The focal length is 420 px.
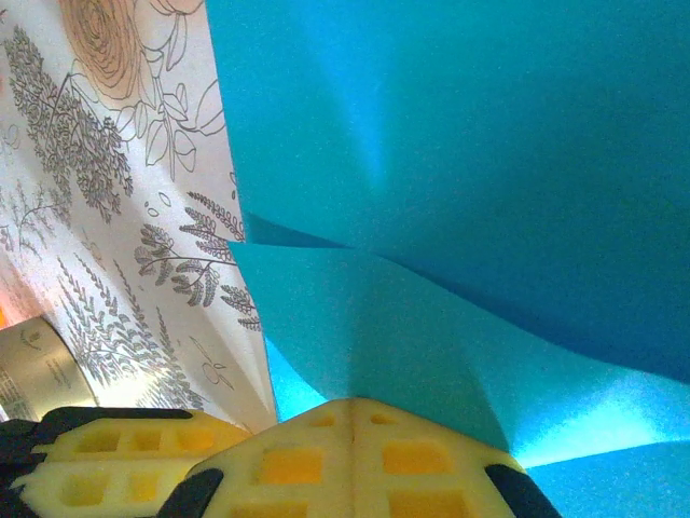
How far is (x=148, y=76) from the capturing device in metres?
0.10

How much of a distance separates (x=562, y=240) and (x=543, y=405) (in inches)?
1.01

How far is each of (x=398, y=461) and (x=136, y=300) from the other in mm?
124

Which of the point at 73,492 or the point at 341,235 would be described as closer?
the point at 341,235

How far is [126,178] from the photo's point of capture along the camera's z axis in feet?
0.41

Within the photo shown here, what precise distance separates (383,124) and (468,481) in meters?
0.05

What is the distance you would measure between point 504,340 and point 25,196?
23.2cm

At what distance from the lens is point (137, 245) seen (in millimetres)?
138

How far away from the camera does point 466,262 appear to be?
0.201 feet

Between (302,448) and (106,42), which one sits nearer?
(302,448)

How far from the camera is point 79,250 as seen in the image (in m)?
0.18

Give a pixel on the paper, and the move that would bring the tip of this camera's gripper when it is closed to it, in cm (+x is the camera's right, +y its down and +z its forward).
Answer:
[485,162], offset (1.7, -4.8, -3.9)

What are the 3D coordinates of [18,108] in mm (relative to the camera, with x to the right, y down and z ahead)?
(-129, -59, 163)

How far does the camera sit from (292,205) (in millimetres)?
80

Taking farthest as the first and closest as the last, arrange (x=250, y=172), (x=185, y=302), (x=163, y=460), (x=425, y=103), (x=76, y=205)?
(x=76, y=205), (x=185, y=302), (x=163, y=460), (x=250, y=172), (x=425, y=103)

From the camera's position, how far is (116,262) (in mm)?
156

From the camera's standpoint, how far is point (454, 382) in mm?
70

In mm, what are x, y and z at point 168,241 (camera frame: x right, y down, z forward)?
(-52, -5, 123)
